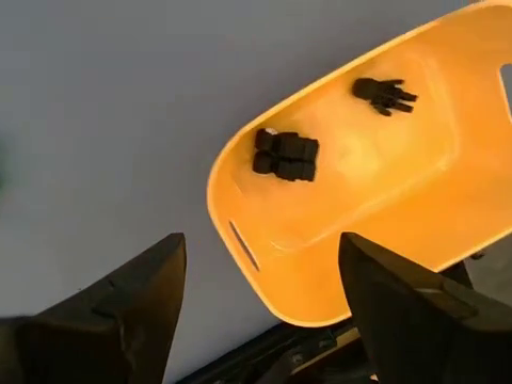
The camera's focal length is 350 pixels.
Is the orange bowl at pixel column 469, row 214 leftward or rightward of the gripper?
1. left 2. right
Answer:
2
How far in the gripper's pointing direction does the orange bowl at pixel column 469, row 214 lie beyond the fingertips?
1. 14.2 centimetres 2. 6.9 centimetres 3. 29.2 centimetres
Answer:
2
